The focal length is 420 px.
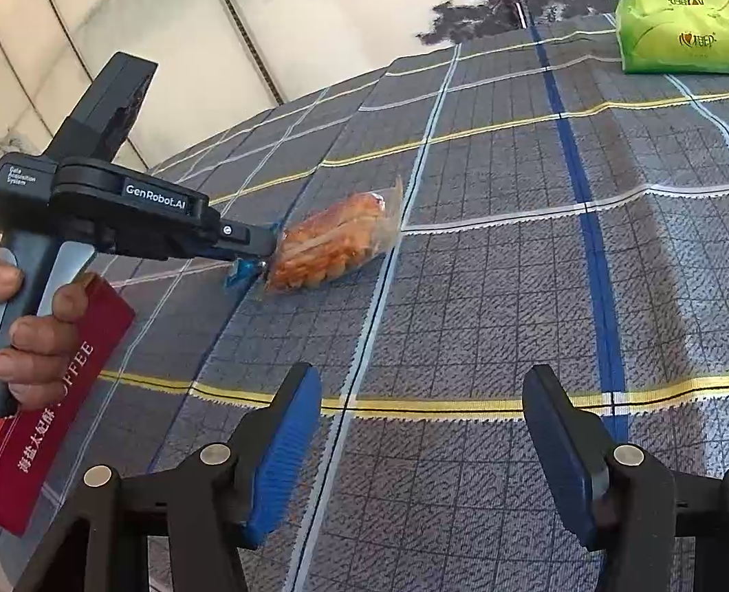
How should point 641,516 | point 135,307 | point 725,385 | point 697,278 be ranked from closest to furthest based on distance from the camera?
point 641,516 → point 725,385 → point 697,278 → point 135,307

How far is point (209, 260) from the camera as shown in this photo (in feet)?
1.07

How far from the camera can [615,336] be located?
5.29 inches

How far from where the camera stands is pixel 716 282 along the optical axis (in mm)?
123

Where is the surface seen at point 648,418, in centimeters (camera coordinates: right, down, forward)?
(8.9, 4.2, 10.9)

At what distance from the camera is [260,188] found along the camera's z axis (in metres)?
0.38

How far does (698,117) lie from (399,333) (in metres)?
0.23

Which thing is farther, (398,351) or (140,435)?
(140,435)

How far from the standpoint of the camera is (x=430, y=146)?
29.6cm

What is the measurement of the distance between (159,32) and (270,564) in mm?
958

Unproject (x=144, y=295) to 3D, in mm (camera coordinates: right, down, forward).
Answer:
(-199, 3, 345)

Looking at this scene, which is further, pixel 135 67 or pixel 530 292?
pixel 135 67

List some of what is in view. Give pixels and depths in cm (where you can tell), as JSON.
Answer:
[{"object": "red box", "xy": [53, 414]}, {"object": "green packet", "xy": [693, 29], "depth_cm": 19.3}]

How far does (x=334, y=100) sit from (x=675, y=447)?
0.53 m

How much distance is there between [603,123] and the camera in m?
0.22

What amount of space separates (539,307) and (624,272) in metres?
0.04

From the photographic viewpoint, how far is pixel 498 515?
0.375ft

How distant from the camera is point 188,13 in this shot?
0.66 m
